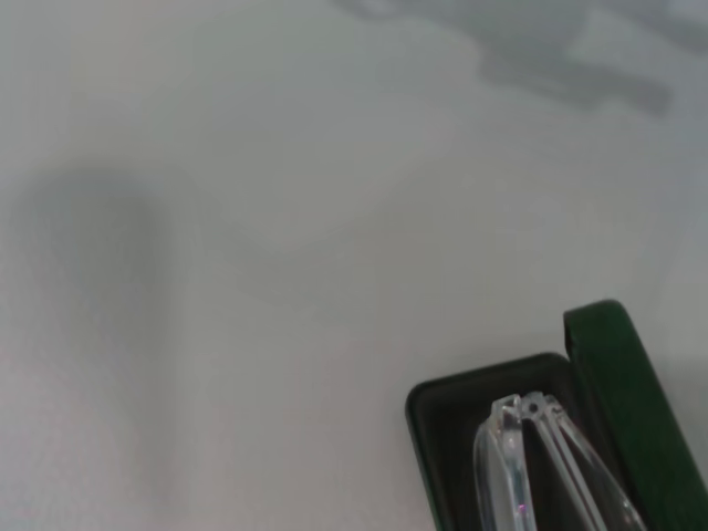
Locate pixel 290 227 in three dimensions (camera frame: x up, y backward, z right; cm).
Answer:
(1.8, -29.3, -3.1)

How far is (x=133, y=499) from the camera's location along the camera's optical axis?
252 millimetres

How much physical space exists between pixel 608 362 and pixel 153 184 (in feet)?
0.68

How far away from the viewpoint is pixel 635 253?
11.32 inches

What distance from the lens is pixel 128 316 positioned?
0.28m

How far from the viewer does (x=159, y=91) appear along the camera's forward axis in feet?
1.04

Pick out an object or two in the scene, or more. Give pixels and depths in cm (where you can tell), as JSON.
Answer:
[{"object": "case", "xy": [618, 376], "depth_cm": 19.0}, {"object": "glasses", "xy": [512, 451]}]

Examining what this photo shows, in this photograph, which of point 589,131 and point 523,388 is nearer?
point 523,388

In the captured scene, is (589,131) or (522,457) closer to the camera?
(522,457)

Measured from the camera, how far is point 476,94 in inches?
12.50

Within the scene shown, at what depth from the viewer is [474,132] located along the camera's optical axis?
31.0 centimetres

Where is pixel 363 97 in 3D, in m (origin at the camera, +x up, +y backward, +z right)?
(0.081, -0.317, 0.001)

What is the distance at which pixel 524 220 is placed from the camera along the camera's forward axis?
0.965ft

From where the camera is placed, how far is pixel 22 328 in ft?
0.91

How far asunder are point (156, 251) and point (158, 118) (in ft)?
0.22

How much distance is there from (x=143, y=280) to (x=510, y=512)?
0.563 ft

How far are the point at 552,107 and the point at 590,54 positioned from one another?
0.120ft
